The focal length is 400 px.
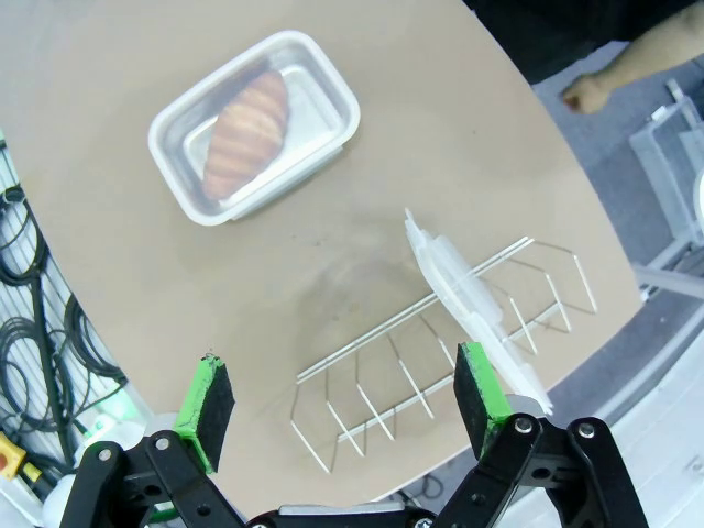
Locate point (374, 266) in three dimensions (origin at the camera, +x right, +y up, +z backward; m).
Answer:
(0.023, 0.006, -0.422)

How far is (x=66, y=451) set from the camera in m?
0.559

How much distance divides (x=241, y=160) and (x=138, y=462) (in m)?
0.334

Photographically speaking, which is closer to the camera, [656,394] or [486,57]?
[486,57]

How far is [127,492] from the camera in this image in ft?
0.271

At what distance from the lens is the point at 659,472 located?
95.9cm

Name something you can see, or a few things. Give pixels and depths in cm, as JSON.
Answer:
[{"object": "rack", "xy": [440, 352], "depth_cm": 43.1}]

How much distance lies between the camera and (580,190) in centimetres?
41.4

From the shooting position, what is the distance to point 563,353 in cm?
43.4

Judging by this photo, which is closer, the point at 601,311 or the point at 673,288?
the point at 601,311

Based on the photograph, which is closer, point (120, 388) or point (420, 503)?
point (120, 388)

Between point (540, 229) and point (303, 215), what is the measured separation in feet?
0.870

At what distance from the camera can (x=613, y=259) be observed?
0.422 meters

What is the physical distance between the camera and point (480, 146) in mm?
408

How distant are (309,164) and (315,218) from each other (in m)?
0.073

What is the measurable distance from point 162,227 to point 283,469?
0.322 m

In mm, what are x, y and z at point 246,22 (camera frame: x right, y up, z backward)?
(-123, 289, -390)

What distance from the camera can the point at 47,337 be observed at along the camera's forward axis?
553 mm
